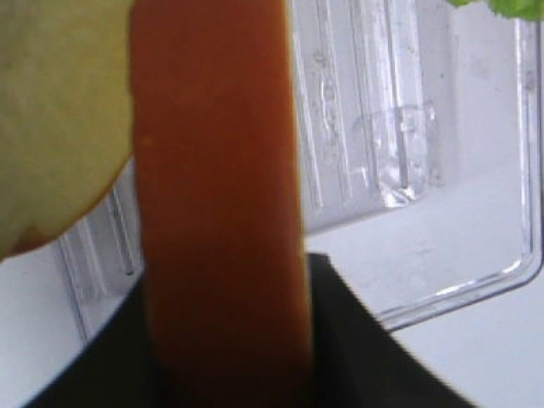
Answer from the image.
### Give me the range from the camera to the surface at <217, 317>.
8.0 centimeters

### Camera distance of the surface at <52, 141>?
12.0 centimeters

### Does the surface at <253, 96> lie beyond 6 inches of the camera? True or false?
false

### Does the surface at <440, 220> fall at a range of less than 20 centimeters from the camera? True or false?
false

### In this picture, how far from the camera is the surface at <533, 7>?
17.4 centimeters

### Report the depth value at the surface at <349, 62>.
22.3 centimeters

